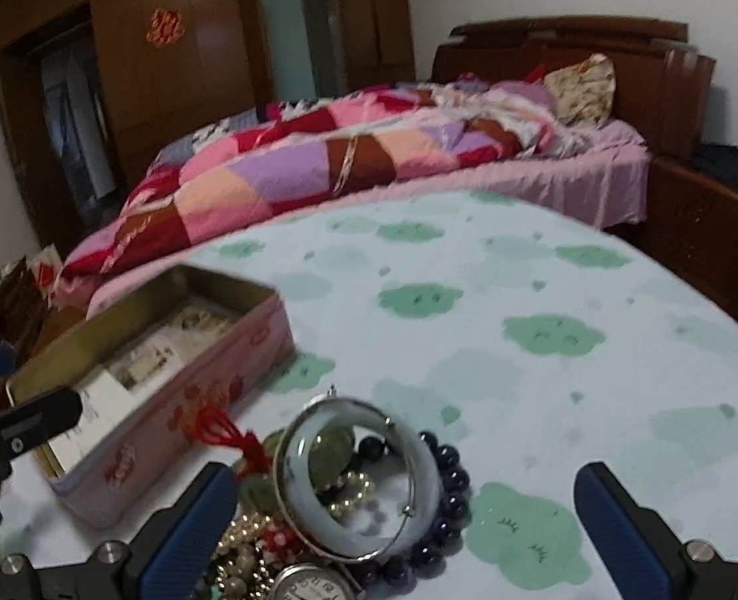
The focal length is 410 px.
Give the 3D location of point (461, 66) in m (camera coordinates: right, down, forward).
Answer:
(0.567, -1.560, 2.314)

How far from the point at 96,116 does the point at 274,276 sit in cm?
506.5

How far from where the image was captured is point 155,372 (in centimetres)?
28.2

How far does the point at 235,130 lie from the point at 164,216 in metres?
1.13

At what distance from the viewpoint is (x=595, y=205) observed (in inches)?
47.28

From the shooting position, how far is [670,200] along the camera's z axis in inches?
45.91

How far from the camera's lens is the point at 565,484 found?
0.16 metres

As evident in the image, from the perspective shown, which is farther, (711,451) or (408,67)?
(408,67)

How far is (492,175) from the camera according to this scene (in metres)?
1.09

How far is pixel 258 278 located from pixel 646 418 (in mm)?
340

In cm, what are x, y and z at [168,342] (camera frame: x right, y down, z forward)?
(-17.0, 3.2, 31.3)

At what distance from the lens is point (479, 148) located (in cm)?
114.3

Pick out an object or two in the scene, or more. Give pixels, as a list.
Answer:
- box [163,375]
- pale bangle [359,481]

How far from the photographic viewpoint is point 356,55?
9.742ft

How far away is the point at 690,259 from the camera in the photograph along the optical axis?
3.754ft

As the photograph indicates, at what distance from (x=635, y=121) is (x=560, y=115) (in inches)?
13.04

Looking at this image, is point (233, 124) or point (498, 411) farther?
point (233, 124)

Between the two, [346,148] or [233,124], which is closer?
[346,148]
